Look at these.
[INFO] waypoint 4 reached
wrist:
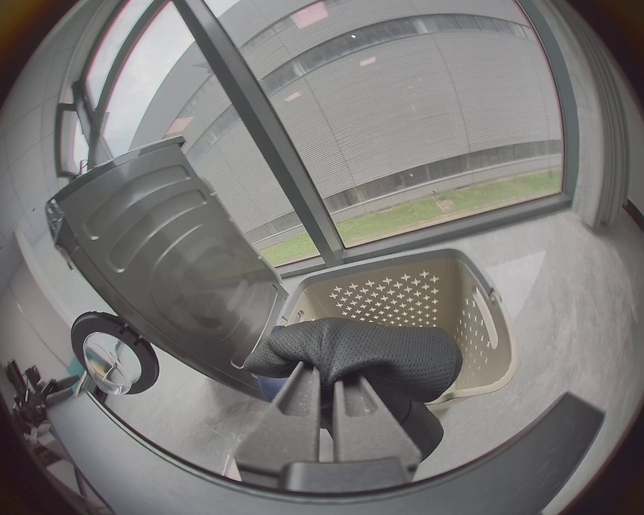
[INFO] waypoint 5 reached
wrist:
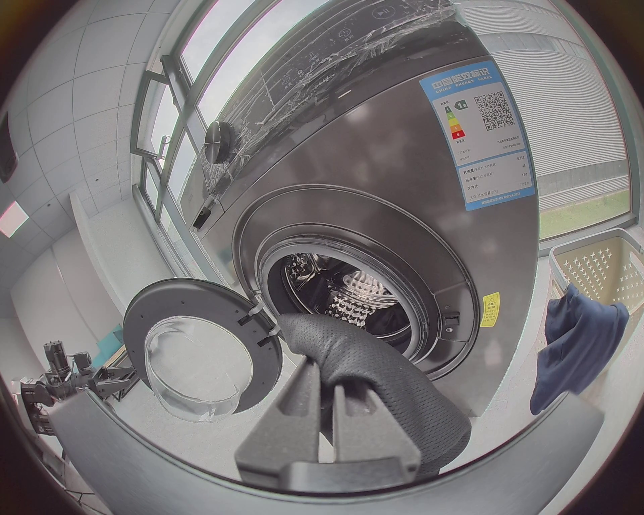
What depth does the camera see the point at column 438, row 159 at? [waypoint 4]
593 mm

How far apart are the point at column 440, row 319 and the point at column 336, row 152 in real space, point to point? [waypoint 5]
228 mm

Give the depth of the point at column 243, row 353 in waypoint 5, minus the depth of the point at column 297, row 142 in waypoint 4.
-290 mm

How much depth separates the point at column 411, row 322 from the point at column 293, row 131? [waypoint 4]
200 mm

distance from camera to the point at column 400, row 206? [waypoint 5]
146 mm

